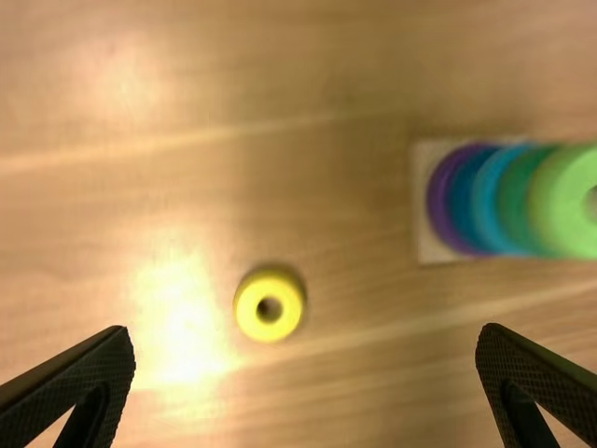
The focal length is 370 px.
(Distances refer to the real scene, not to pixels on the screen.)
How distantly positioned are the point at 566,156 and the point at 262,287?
0.181 metres

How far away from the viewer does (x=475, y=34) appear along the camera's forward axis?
264 millimetres

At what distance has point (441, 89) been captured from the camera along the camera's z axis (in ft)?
0.870

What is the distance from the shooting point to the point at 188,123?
0.248 meters

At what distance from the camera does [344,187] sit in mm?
264

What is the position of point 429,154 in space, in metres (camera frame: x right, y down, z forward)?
(0.087, -0.046, 0.248)

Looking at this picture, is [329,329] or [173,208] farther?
[329,329]

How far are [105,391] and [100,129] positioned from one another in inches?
8.60

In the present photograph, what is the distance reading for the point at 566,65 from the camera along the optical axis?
0.274 metres

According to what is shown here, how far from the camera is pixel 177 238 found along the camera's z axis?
0.254 m

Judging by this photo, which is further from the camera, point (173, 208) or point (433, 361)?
point (433, 361)

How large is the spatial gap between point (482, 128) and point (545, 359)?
9.58 inches

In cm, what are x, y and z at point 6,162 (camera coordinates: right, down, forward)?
(-19.4, -3.9, 23.7)

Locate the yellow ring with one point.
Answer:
[269,304]

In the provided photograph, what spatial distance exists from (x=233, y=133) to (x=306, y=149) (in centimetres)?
5.2

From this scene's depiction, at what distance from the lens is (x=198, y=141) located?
0.249m

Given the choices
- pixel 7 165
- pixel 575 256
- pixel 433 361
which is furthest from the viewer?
pixel 433 361

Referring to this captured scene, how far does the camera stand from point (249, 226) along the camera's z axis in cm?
25.9
